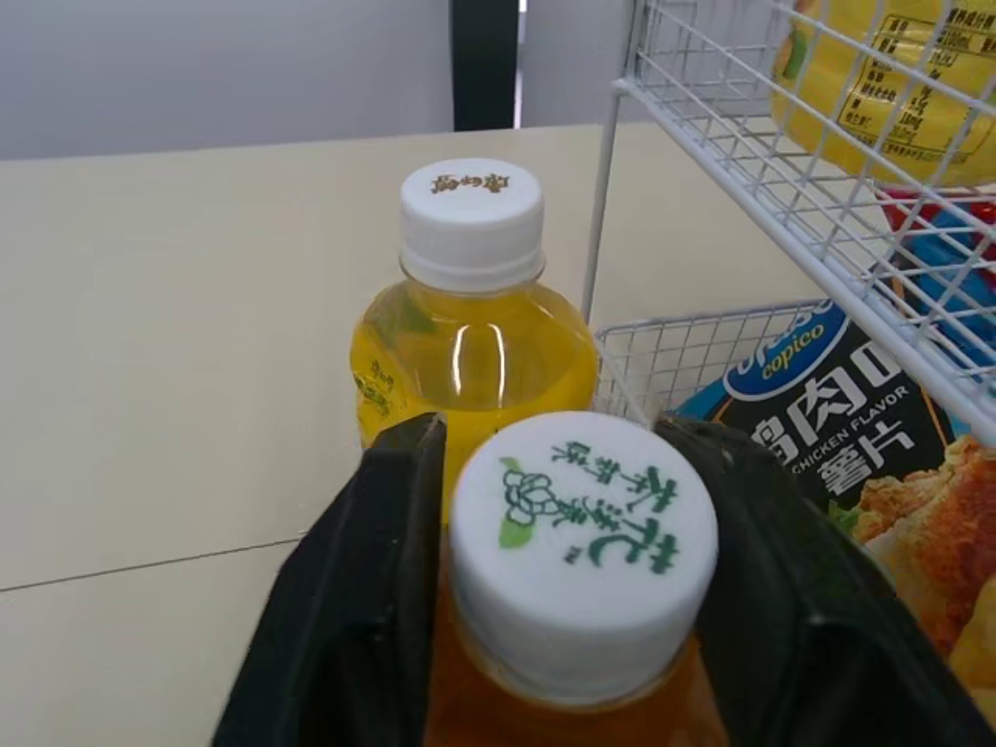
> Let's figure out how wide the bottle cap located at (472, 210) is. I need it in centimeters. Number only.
2.8
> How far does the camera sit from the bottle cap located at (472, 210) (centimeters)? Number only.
11.7
